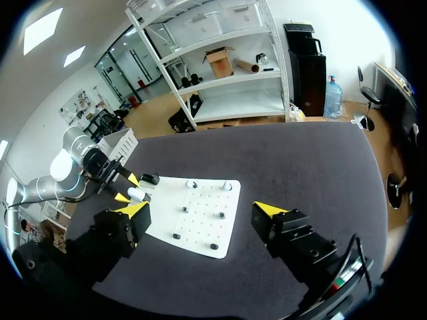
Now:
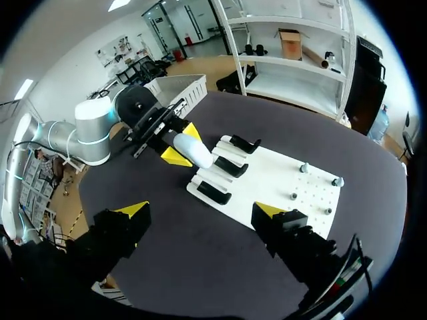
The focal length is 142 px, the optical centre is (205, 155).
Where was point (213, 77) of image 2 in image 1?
[165, 116]
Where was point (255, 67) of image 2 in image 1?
[199, 95]
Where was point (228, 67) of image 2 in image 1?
[178, 102]
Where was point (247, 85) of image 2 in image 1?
[194, 116]
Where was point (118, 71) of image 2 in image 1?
[82, 128]
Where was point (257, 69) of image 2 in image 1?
[201, 95]
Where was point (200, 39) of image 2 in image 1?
[149, 80]
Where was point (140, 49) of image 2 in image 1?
[98, 101]
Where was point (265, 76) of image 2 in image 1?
[209, 100]
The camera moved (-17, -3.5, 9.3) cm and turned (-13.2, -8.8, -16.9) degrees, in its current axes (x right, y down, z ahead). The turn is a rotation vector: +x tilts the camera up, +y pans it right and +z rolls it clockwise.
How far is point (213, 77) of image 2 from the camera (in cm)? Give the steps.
Same point in image 1: (165, 116)
Lens distortion: too large to triangulate
Depth by eye ~ 217.9 cm
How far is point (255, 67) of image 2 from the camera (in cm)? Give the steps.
Same point in image 1: (199, 95)
Lens distortion: too large to triangulate
Depth by eye ~ 156.7 cm
